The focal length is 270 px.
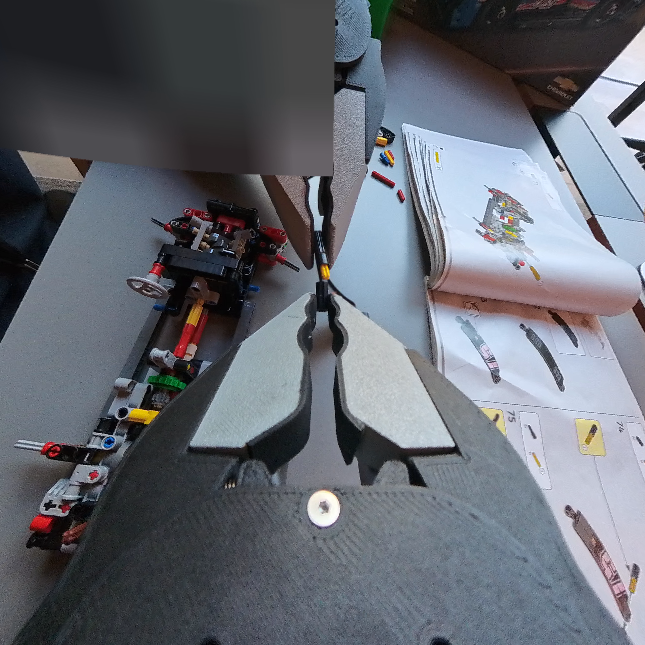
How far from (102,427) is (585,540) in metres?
0.33

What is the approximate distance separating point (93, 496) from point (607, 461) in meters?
0.37

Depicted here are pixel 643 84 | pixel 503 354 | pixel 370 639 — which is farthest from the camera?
pixel 643 84

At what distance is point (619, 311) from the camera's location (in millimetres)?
261

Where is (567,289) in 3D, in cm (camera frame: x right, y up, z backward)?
(22.6, 3.0, -24.9)

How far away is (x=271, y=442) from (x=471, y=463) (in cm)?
4.7

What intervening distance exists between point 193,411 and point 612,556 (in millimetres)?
305

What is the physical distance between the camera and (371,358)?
3.59 inches

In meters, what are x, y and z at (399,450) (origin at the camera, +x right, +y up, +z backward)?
(0.018, -0.030, -0.064)

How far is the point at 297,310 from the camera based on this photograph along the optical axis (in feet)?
0.39

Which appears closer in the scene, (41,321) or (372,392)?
(372,392)

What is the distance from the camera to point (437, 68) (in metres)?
0.47

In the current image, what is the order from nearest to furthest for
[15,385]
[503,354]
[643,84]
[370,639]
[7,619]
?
[370,639] < [7,619] < [15,385] < [503,354] < [643,84]

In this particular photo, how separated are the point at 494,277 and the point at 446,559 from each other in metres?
0.25

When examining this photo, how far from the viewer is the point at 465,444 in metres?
0.07

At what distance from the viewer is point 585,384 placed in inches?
9.73

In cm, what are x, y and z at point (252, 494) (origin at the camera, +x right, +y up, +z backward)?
(-1.3, -3.3, -5.2)

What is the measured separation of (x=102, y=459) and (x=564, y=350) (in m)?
0.37

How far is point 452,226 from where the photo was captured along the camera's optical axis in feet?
0.85

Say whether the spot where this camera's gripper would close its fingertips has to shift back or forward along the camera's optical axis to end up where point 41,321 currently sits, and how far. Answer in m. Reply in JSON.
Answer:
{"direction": "forward", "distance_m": 0.043}

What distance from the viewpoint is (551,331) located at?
266mm

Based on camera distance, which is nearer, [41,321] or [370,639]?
[370,639]

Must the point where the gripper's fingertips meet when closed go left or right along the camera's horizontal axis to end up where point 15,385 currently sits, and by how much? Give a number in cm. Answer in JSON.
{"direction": "left", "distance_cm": 20.1}

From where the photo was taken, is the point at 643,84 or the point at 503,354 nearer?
the point at 503,354

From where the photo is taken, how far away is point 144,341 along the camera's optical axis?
0.19 m

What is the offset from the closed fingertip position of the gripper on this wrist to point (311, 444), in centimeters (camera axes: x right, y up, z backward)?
(-0.7, -10.1, -4.1)

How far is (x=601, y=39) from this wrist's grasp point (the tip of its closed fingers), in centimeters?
66.2
